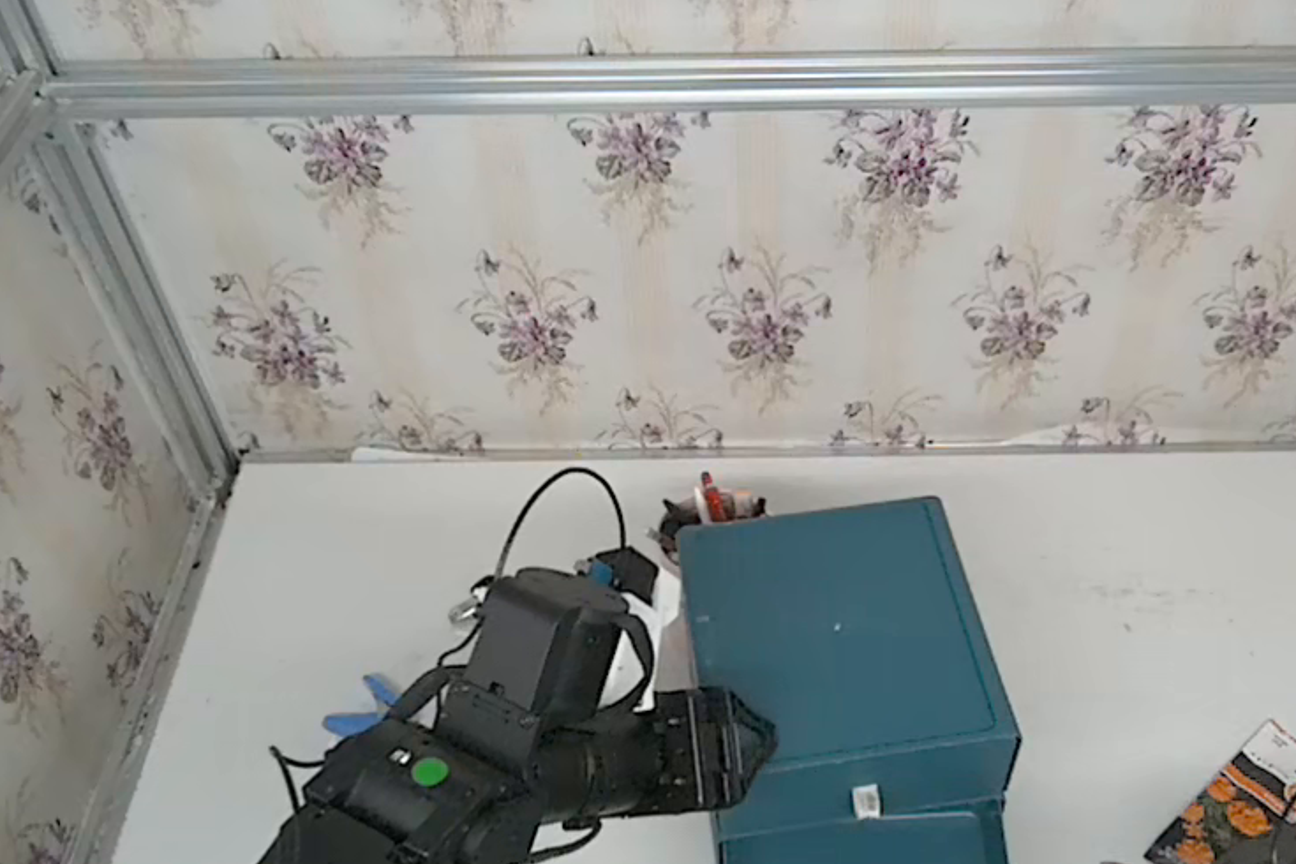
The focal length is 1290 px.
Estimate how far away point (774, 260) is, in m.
1.117
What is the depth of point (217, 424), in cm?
121.0
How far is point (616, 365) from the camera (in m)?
1.187
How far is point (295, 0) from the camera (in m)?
0.931
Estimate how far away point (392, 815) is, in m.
0.531
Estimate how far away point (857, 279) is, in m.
1.134
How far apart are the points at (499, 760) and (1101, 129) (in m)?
0.738
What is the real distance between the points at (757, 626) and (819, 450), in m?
0.474
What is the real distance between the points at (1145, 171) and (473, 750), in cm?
76.3
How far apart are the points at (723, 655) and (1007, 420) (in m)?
0.554
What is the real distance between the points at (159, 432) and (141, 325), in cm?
11.2
